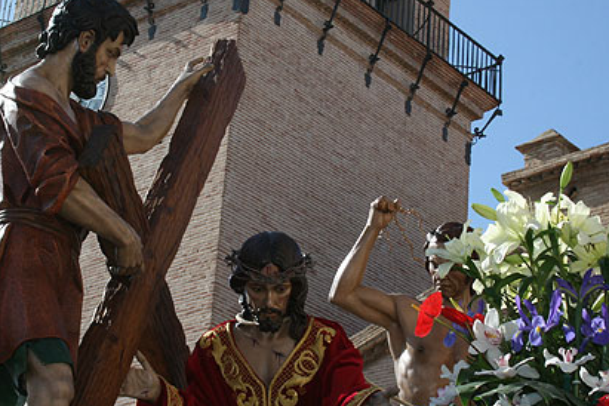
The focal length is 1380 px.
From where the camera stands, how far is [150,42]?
69.7 ft

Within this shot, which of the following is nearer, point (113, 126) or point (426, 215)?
point (113, 126)

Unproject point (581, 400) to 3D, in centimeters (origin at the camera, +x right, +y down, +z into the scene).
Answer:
(69, 49, 345)

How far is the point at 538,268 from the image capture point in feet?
12.7

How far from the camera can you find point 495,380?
11.6 feet

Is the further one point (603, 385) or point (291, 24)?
point (291, 24)

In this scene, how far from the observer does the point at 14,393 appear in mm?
4476

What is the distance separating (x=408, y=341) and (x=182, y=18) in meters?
15.1

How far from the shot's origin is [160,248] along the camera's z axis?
17.0 feet

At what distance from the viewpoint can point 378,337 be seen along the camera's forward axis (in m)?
16.6

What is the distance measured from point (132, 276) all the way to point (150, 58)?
54.1ft

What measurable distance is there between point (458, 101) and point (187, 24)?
5.35 meters

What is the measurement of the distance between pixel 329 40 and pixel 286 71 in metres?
1.23

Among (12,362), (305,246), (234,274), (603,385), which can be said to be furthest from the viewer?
(305,246)

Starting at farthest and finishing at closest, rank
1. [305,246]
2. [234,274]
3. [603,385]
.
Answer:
[305,246]
[234,274]
[603,385]

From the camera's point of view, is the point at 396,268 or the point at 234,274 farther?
the point at 396,268

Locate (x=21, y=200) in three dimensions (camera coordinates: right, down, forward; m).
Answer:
(-0.96, -0.01, 4.66)

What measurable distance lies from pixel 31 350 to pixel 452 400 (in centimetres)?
149

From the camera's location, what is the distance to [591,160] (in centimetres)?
1967

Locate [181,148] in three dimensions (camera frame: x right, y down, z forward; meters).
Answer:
(-0.49, -0.22, 5.52)

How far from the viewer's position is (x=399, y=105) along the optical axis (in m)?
22.6

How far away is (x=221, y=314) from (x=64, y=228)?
45.1 feet

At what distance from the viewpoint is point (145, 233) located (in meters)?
5.14
